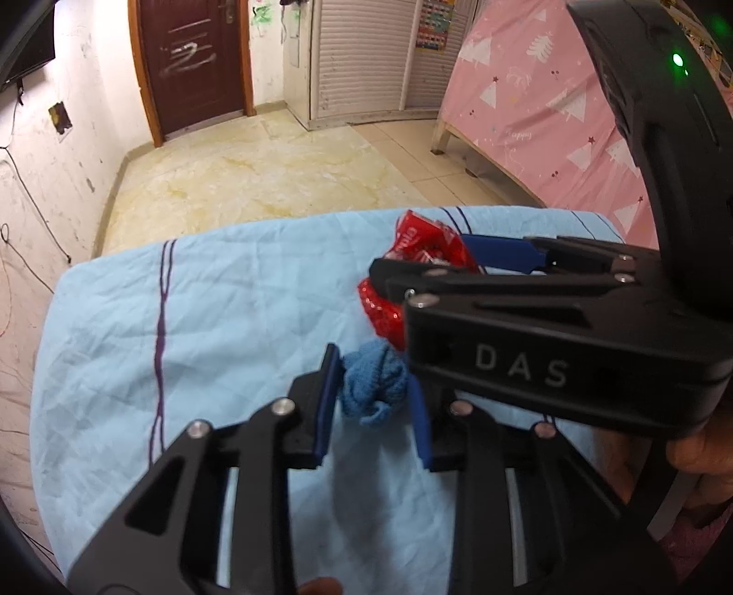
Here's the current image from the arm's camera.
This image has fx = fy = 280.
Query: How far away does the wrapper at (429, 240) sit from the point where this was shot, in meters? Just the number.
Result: 0.137
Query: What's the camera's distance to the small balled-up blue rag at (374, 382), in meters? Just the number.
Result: 0.098
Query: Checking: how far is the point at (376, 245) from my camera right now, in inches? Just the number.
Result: 6.8
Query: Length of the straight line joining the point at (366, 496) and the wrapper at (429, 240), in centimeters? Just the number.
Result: 12.4
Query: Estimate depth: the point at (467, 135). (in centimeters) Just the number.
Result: 140.6
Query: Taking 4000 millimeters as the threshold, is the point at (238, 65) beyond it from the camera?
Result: No
